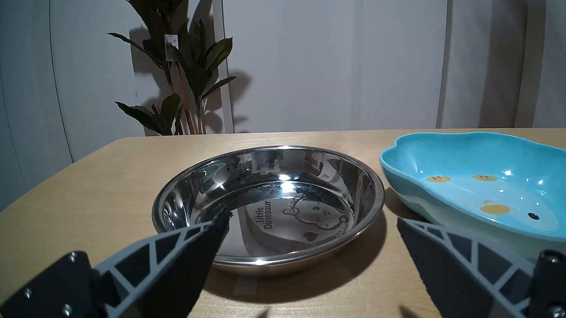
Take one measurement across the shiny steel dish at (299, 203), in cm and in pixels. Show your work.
True span ≈ 17.1 cm
Edges: (153, 223), (383, 198)
Span in the image = √((383 − 153)² + (223 − 198)²) = 231 px
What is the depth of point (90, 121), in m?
1.55
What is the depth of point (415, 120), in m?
1.54
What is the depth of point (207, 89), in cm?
137.2
